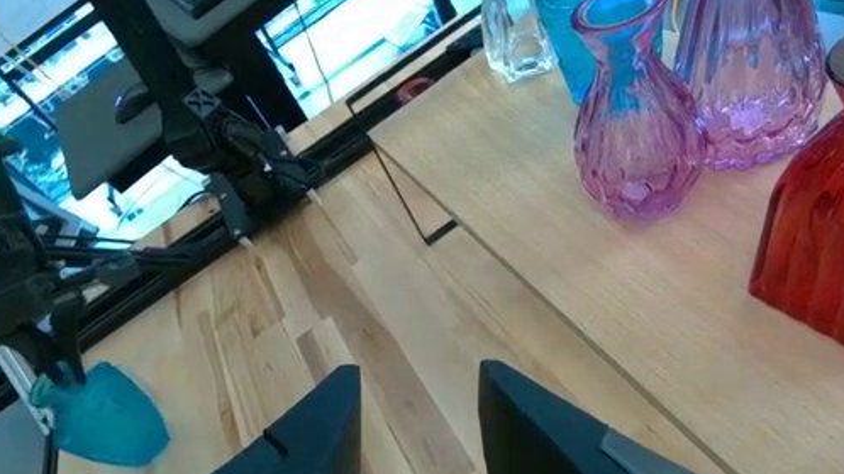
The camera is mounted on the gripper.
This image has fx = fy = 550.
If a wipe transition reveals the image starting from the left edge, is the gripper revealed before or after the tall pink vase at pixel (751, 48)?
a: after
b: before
b: before
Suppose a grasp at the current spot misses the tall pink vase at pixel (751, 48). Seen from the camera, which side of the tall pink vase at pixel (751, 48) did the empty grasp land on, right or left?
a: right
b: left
b: left
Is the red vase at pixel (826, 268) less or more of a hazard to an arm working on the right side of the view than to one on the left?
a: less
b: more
b: more
